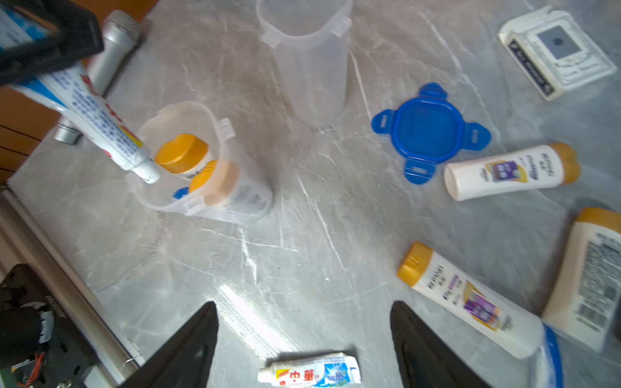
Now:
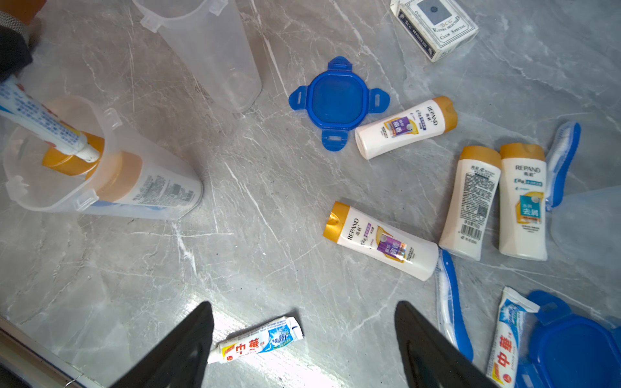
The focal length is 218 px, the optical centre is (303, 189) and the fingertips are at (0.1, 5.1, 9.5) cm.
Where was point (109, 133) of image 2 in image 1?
[222, 143]
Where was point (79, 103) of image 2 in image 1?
[196, 109]
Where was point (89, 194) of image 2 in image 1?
[198, 201]
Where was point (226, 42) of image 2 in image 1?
[330, 63]
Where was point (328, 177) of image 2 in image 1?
[406, 212]
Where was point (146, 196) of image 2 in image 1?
[233, 204]
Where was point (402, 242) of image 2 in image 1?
[497, 307]
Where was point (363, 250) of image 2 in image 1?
[444, 303]
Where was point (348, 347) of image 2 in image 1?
out of view
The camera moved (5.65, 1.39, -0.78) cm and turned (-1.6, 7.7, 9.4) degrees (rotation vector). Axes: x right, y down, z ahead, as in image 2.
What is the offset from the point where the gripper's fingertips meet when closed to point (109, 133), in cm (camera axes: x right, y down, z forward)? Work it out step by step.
Match in image 1: (222, 143)
Lens distortion: small
Corrected for the turn = (222, 143) rotated by (1.6, -7.7, -9.4) degrees = (179, 151)
Shift in x = 179 - 109 = 70 px
Pixels from centre = 179 - 303 = -124 px
Depth = (focal length * move right - pixels from centre * move ahead) / shift = (218 * 5.65 - (-124) * (-0.78)) / 70 = (1231.7 - 96.72) / 70 = 1134.98 / 70 = 16.2 cm
Right of the camera: about -14.5 cm
Down from the camera: about -3.8 cm
Offset = (right, down, depth) - fingertips = (-14.5, -3.8, 16.2) - (0.1, 5.1, 9.5) = (-14.6, -8.9, 6.7) cm
Between the fingers? no
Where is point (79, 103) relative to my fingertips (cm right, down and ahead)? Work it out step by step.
Match in image 1: (196, 109)
Lens distortion: small
Corrected for the turn = (196, 109) rotated by (1.6, -7.7, -9.4) degrees = (142, 118)
Shift in x = 142 - 79 = 63 px
Pixels from centre = 142 - 303 = -161 px
Depth = (focal length * move right - pixels from centre * move ahead) / shift = (218 * 5.65 - (-161) * (-0.78)) / 63 = (1231.7 - 125.58) / 63 = 1106.12 / 63 = 17.6 cm
Right of the camera: about -18.2 cm
Down from the camera: about -6.4 cm
Offset = (right, down, depth) - fingertips = (-18.2, -6.4, 17.6) - (0.1, 5.1, 9.5) = (-18.3, -11.5, 8.1) cm
Between the fingers? no
